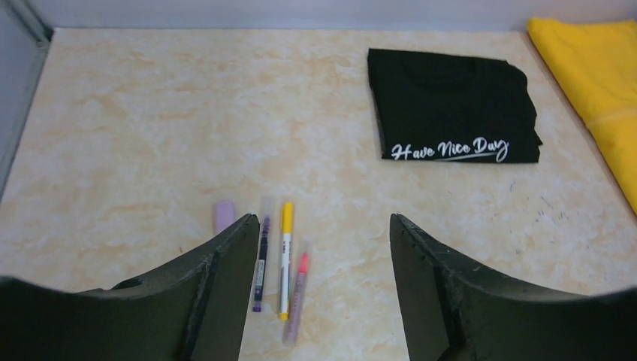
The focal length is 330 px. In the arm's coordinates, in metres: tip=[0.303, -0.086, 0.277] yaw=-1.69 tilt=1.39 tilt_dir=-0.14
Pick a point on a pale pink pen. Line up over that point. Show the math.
Pale pink pen: at (303, 266)
Going straight down, the gripper lands at: (299, 307)
Offset right in the image ≈ 0.003 m
Offset up in the image ≈ 0.046 m
Image right, in the arm's axes = (cos(yaw), sin(yaw)) = (cos(-1.69), sin(-1.69)) = (-0.119, -0.993)
Image up, in the arm's axes = (-sin(yaw), cos(yaw)) = (0.993, -0.119)
Move = offset right * image right + offset up * image up = 0.003 * (-0.119, -0.993) + 0.046 * (0.993, -0.119) = (0.045, -0.008) m
Goal = tip + move = (0.303, -0.086) + (0.045, -0.008) = (0.348, -0.094) m
Distance to move = sqrt(0.045^2 + (-0.008)^2) = 0.046 m
Already lined up (within 0.02 m)? 0.046 >= 0.02, so no
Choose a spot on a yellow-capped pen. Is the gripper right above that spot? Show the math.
Yellow-capped pen: at (288, 207)
Going straight down, the gripper lands at: (299, 307)
Offset right in the image ≈ -0.019 m
Offset up in the image ≈ 0.121 m
Image right, in the arm's axes = (cos(yaw), sin(yaw)) = (cos(-1.69), sin(-1.69)) = (-0.119, -0.993)
Image up, in the arm's axes = (-sin(yaw), cos(yaw)) = (0.993, -0.119)
Move = offset right * image right + offset up * image up = -0.019 * (-0.119, -0.993) + 0.121 * (0.993, -0.119) = (0.122, 0.004) m
Goal = tip + move = (0.303, -0.086) + (0.122, 0.004) = (0.425, -0.082) m
Distance to move = sqrt(0.122^2 + 0.004^2) = 0.122 m
Lined up (within 0.02 m)? 0.122 >= 0.02, so no
